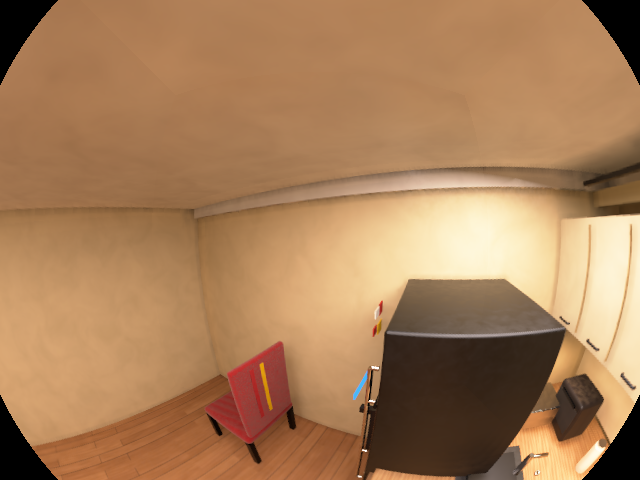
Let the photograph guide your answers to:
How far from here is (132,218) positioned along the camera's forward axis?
1.892 m

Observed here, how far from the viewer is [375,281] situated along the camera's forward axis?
1597 mm

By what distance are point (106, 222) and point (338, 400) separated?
128.19 inches

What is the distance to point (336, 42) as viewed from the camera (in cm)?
32.1

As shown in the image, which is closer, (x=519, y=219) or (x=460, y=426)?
(x=460, y=426)

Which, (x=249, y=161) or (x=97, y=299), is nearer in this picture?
(x=249, y=161)

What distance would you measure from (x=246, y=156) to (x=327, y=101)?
601 mm

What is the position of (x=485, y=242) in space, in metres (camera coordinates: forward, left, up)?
(1.183, -1.152, -0.017)

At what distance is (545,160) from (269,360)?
2538 mm

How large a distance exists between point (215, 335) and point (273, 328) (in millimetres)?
1348

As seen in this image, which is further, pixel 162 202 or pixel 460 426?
pixel 162 202

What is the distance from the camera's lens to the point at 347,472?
1.187 metres

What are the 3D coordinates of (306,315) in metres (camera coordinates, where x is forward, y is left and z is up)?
(1.924, 0.127, -0.709)

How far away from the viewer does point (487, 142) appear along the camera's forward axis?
73.6 cm

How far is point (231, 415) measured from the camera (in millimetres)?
1531

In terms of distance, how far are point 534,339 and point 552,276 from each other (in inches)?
41.99

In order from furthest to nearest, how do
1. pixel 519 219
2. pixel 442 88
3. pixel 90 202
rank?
1. pixel 90 202
2. pixel 519 219
3. pixel 442 88

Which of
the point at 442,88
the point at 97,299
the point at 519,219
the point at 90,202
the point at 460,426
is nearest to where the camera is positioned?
the point at 442,88

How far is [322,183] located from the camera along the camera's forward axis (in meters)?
1.693

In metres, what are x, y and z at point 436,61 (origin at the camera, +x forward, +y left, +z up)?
(0.337, -0.284, 0.435)

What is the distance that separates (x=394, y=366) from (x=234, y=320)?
91.64 inches

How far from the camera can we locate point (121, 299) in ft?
5.585

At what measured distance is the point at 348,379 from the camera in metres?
1.743
